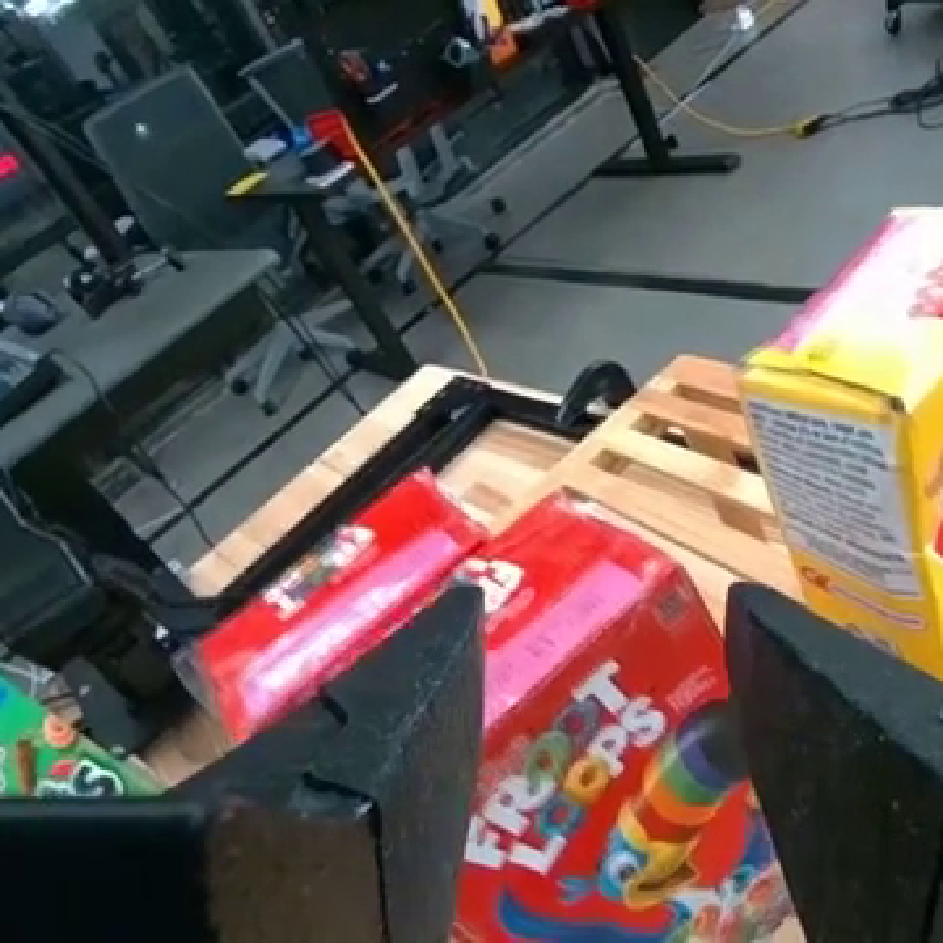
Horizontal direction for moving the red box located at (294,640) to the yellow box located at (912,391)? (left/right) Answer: right
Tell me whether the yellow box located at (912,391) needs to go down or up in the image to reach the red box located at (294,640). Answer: down
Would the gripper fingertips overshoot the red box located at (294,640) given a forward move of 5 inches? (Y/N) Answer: Y
